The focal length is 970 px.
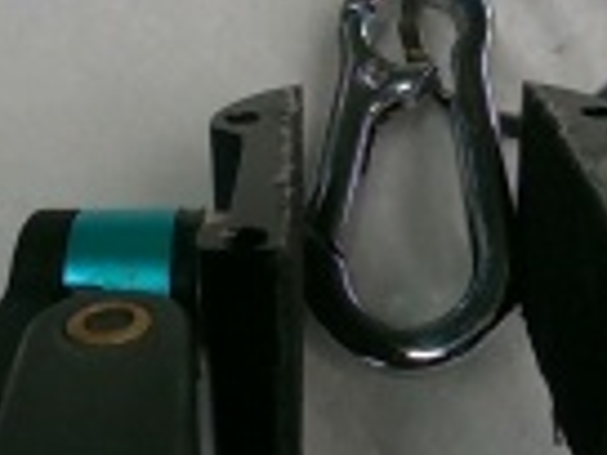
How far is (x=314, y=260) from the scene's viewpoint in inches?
3.83

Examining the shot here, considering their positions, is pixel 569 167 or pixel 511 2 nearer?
pixel 569 167

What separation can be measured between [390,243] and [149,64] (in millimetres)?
37

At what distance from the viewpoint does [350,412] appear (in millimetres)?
105

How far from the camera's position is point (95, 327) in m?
0.076

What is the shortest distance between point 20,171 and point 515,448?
0.207 ft

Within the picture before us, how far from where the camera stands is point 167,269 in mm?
84

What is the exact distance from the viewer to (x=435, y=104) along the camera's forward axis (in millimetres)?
105

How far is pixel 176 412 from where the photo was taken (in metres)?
0.064

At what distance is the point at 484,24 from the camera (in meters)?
0.104

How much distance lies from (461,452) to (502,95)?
39 millimetres

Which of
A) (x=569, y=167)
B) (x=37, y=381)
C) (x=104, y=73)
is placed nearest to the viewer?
(x=37, y=381)

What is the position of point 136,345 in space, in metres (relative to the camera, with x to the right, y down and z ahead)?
(-0.012, 0.009, 0.071)

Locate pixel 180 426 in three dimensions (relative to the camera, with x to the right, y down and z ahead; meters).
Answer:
(-0.008, 0.013, 0.063)

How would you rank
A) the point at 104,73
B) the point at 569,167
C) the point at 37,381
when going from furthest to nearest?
the point at 104,73, the point at 569,167, the point at 37,381

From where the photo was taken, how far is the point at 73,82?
0.113 m

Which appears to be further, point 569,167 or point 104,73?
point 104,73

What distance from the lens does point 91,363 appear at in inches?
2.73

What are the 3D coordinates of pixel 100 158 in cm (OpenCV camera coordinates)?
(-2.3, -0.8, 11.1)

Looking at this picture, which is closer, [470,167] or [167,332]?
[167,332]

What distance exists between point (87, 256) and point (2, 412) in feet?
0.075

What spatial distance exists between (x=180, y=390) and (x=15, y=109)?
0.057 m
